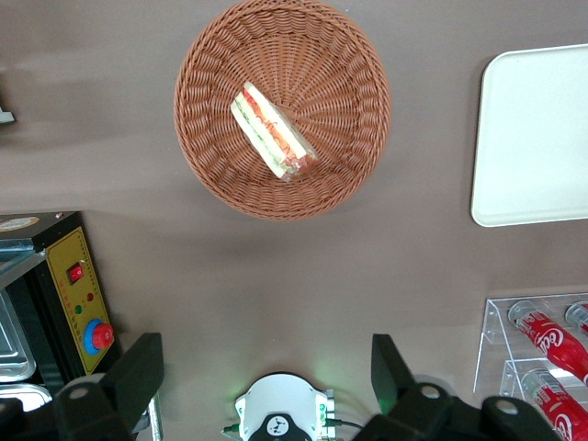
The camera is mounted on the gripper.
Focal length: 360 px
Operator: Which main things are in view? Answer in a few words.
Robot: Basket, sandwich, white tray, red bottles, black and yellow machine, gripper
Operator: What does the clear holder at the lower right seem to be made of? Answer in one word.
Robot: Plastic
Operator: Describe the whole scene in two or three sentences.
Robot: A round brown basket holding a wrapped sandwich sits on a grey surface, with a white rectangular tray to its right. A black and yellow machine with a red button is at the lower left, and red bottles lie in a clear holder at the lower right. Dark gripper jaws and a white device show along the bottom edge.
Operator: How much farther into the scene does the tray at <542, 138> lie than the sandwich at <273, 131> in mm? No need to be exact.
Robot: 97 millimetres
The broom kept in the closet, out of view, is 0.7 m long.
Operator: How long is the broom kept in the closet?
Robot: The broom is 0.7 m long.
